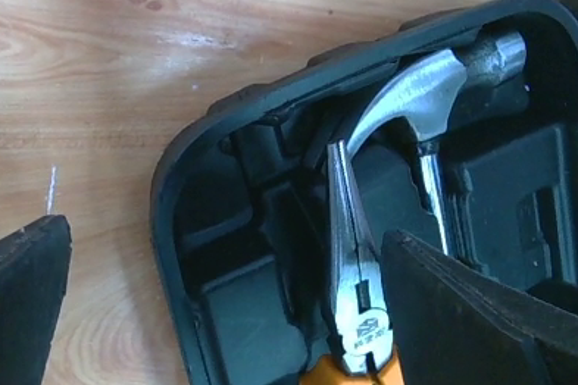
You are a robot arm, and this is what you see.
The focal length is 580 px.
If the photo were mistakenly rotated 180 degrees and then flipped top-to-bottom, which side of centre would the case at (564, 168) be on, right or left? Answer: left
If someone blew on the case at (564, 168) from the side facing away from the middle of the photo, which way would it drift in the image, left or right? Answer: left
